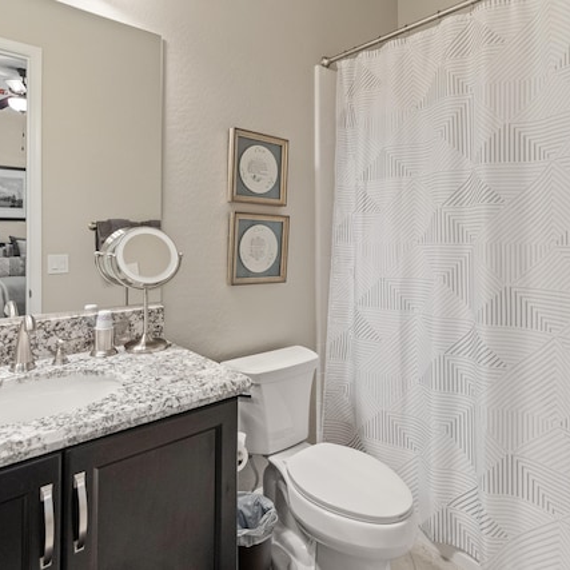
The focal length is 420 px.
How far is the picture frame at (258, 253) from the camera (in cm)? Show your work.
Endpoints: (258, 213), (258, 284)
Actual size ≈ 30.8 cm
Size in the image = 284 - 213 = 71 px
Distance from the camera = focal length * actual size / size in the image = 420 * 30.8 / 71 = 182.2 cm
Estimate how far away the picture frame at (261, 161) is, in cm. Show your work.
Endpoints: (257, 132), (257, 204)
Actual size ≈ 30.9 cm
Size in the image = 204 - 132 = 72 px
Distance from the camera = focal length * actual size / size in the image = 420 * 30.9 / 72 = 180.2 cm
